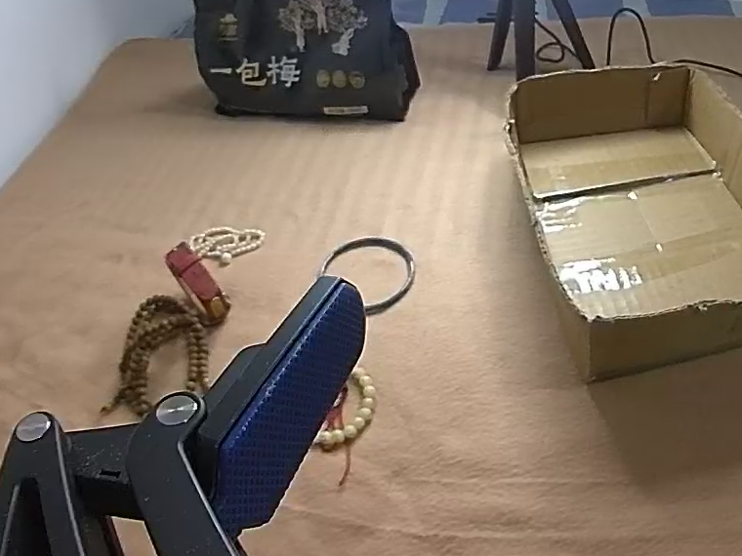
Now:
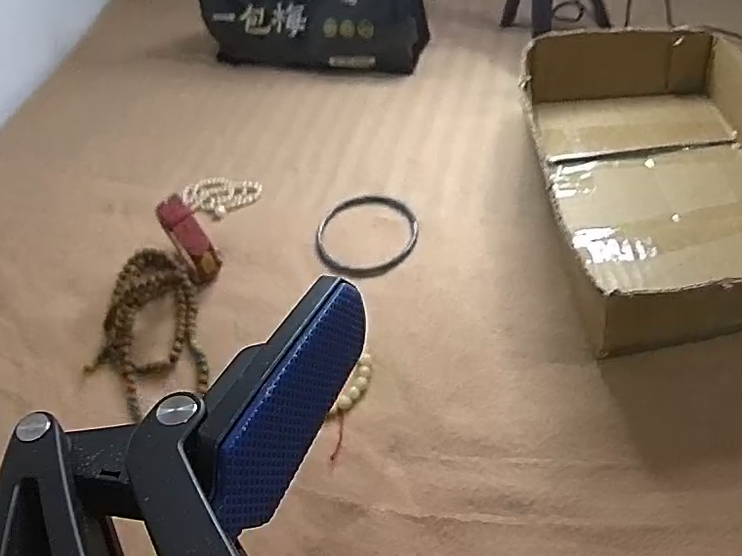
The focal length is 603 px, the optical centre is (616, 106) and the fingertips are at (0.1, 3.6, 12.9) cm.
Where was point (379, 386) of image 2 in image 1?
[382, 416]
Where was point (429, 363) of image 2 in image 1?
[427, 394]
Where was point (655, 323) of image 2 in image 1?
[638, 346]
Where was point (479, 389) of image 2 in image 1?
[475, 416]
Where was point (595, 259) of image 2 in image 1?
[582, 290]
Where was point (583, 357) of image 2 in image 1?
[573, 382]
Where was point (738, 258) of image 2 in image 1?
[718, 281]
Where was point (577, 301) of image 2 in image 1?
[565, 330]
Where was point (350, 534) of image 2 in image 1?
[359, 553]
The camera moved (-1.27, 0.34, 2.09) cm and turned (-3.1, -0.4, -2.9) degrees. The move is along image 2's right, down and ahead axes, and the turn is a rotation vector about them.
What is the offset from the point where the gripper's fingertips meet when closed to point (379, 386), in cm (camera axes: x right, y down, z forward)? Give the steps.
In image 1: (382, 416)
Lens distortion: too large to triangulate
Depth: about 28.3 cm
Right of the camera: about -12.9 cm
Down from the camera: about 15.2 cm
Offset = (right, down, depth) - fingertips = (-12.9, 15.2, 28.3) - (0.1, 3.6, 12.9) = (-13.0, 11.6, 15.4) cm
Between the fingers? no
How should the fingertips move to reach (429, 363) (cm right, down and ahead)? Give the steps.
In image 1: (427, 394)
Lens distortion: too large to triangulate
Depth: about 30.0 cm
Right of the camera: about -10.4 cm
Down from the camera: about 14.2 cm
Offset = (right, down, depth) - fingertips = (-10.4, 14.2, 30.0) - (0.1, 3.6, 12.9) = (-10.5, 10.6, 17.1) cm
Between the fingers? no
